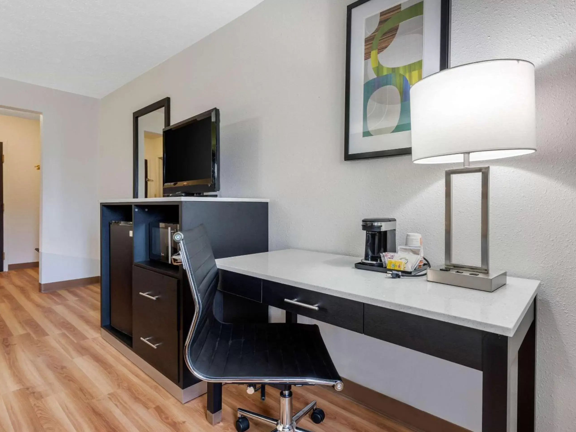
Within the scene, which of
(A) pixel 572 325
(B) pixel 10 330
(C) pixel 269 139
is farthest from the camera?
(B) pixel 10 330

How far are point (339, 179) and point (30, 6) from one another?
237 centimetres

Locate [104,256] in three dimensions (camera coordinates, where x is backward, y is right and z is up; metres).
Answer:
(-2.44, -1.37, -0.30)

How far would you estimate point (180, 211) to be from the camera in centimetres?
166

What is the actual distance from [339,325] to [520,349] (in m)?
0.67

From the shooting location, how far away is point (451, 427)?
55.8 inches

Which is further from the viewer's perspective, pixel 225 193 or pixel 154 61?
pixel 154 61

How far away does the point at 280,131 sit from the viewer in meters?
2.06

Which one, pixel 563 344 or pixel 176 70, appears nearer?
pixel 563 344

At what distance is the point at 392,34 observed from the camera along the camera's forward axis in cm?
154

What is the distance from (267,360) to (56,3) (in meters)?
2.60

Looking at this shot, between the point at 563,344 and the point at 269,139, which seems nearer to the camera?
the point at 563,344

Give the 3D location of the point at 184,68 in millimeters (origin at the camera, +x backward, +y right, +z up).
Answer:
(-2837, -890, 1266)

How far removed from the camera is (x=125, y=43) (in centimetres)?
271

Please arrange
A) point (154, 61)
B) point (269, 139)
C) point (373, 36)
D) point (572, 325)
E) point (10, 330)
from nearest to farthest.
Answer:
1. point (572, 325)
2. point (373, 36)
3. point (269, 139)
4. point (10, 330)
5. point (154, 61)

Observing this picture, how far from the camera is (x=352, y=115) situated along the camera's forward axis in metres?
1.68

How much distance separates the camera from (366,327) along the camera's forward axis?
988 millimetres

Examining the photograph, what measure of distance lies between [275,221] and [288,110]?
2.23 feet

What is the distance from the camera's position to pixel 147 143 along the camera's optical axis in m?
3.41

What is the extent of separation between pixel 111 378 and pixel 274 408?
3.23 feet

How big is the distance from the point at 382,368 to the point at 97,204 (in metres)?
3.94

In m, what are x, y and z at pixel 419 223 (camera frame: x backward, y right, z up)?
(-1.48, 0.58, -0.03)

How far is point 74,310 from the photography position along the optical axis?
10.3 feet
